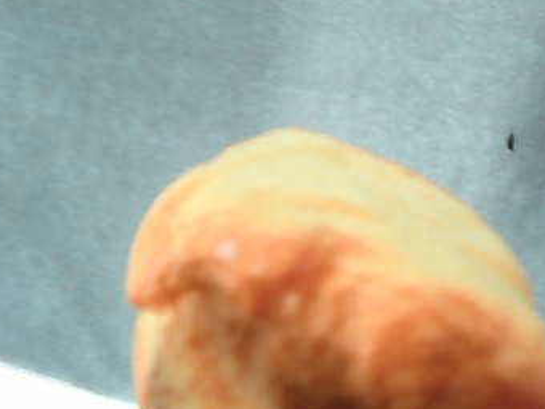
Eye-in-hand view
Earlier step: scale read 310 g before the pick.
The spot at x=154, y=190: how much farther than the spot at x=255, y=350, in centimeters? Roughly is fine. Number only. 22
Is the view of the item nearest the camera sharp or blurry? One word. Blurry
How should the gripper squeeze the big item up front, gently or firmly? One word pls Gently
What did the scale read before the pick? The scale read 310 g before the pick.
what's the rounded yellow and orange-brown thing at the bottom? Looks like a piece of bread
